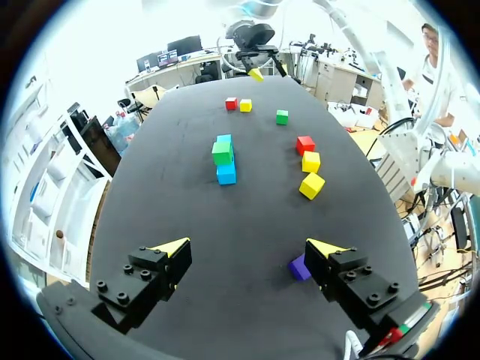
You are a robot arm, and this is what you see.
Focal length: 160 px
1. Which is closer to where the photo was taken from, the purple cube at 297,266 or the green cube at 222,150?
The purple cube
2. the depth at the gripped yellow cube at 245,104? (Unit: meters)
~0.430 meters
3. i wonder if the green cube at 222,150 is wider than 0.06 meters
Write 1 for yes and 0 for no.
0
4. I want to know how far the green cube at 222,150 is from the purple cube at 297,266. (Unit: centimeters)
~21.0 centimeters
